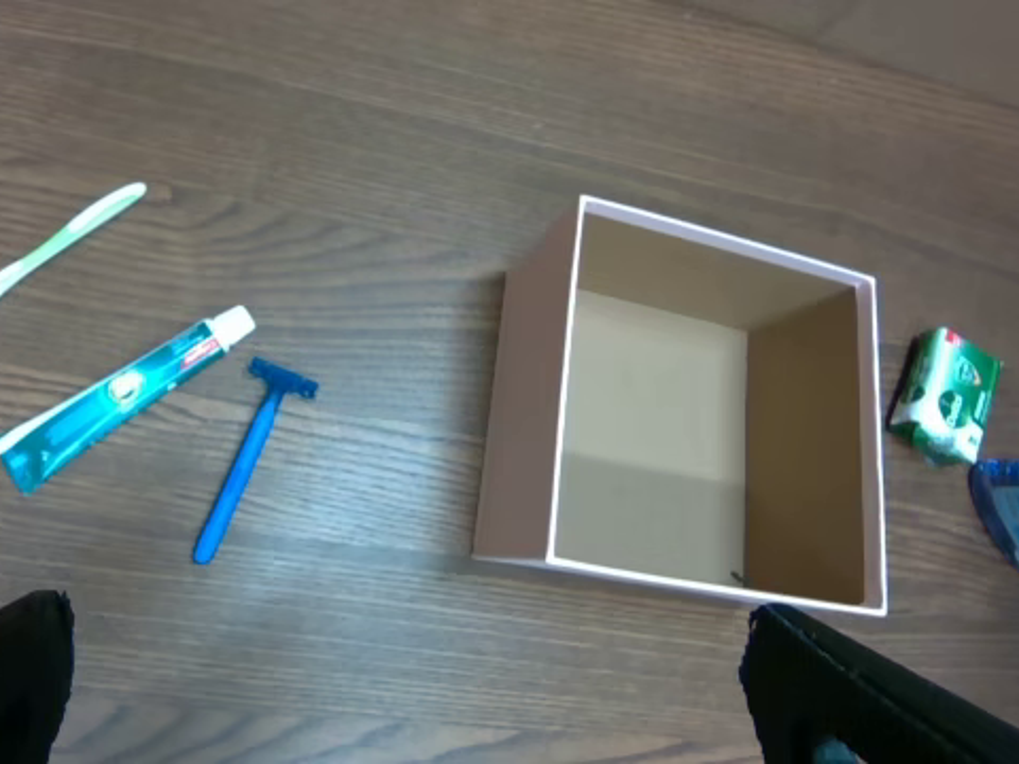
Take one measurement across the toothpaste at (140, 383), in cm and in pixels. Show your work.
True size ≈ 14.6 cm
Endpoints: (8, 469), (249, 314)
Size in pixels = sqrt((249 - 8)^2 + (469 - 314)^2) = 287 px
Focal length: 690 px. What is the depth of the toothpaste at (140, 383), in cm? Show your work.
Distance = focal length * true size / size in pixels = 690 * 14.6 / 287 = 35.1 cm
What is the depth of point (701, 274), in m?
0.411
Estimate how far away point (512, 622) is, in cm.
39.8
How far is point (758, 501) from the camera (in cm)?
44.2
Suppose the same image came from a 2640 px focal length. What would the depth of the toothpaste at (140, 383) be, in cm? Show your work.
Distance = focal length * true size / size in pixels = 2640 * 14.6 / 287 = 134.3 cm
